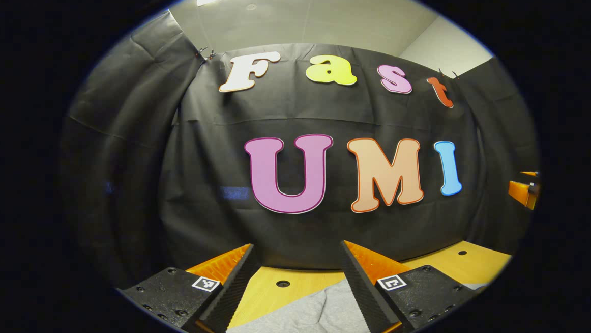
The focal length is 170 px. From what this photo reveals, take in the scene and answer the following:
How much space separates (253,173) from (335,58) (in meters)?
0.73

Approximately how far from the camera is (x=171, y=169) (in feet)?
1.72

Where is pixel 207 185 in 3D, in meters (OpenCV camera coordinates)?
(-0.344, 0.080, 0.568)

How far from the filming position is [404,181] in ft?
1.74

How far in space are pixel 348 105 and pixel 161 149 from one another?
2.578ft

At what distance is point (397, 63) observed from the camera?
61.6 centimetres

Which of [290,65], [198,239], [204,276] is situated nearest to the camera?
[204,276]

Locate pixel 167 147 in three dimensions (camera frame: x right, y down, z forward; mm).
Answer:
(-539, -95, 527)

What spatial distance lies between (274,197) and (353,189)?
0.28 m

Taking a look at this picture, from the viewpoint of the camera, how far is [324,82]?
611 mm

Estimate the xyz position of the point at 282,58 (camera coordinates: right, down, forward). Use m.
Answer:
(-0.066, -0.607, 0.640)

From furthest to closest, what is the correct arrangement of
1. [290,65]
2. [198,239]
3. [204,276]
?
[290,65], [198,239], [204,276]

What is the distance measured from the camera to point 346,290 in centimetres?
37.1

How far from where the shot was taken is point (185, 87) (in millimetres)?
570

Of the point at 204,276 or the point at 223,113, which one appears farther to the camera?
the point at 223,113

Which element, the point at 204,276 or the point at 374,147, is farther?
the point at 374,147

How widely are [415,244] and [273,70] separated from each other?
42.55 inches

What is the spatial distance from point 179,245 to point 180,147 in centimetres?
46.9

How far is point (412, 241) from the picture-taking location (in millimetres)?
476

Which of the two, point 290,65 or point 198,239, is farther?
point 290,65

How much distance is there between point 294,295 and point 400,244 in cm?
46.0

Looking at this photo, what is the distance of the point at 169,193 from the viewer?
50.5cm

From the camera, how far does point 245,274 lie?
0.09 m
